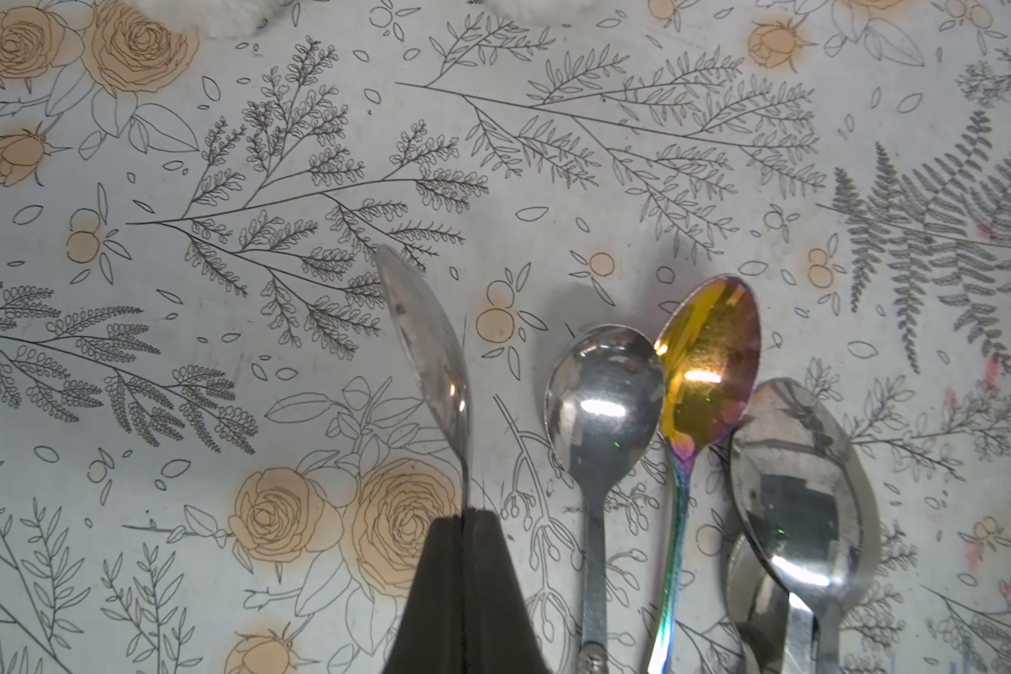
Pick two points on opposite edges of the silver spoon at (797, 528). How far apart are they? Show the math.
Actual span ~ 4.1 cm
Opposite edges: (752, 542), (876, 506)
Span in the image = sqrt((876 - 752)**2 + (542 - 506)**2) = 129 px
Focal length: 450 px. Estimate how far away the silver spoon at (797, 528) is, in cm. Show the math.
Depth = focal length * actual span / span in the image = 450 * 4.1 / 129 = 14.3 cm
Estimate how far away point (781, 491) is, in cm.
14.1
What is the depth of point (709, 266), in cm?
15.6
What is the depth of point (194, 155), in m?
0.152
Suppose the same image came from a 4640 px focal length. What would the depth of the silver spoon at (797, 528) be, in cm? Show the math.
Depth = focal length * actual span / span in the image = 4640 * 4.1 / 129 = 147.5 cm
